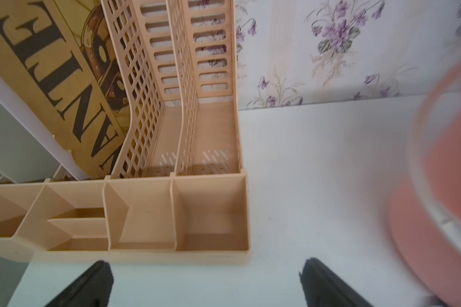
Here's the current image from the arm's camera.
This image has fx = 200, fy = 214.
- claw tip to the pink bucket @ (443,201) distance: 20.3 cm
